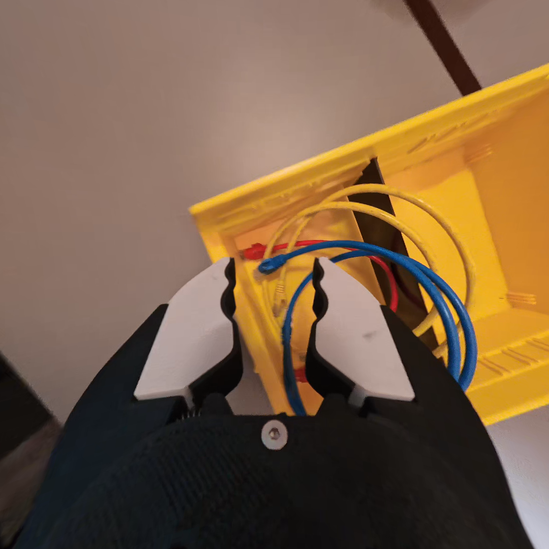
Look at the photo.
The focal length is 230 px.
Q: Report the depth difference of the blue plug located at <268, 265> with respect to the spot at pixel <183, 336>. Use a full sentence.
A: Seen from the camera, the blue plug located at <268, 265> lies further off than the spot at pixel <183, 336> by about 143 millimetres.
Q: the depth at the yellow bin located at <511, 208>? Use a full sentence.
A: From the lens, the yellow bin located at <511, 208> is about 220 millimetres away.
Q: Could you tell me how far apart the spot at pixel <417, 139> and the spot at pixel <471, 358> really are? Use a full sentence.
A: The estimated distance from the spot at pixel <471, 358> to the spot at pixel <417, 139> is 152 millimetres.
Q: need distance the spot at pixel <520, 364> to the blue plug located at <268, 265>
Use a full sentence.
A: From the spot at pixel <520, 364> to the blue plug located at <268, 265> it is 226 millimetres.
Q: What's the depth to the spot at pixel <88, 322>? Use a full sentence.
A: The range from the camera to the spot at pixel <88, 322> is 264 millimetres.
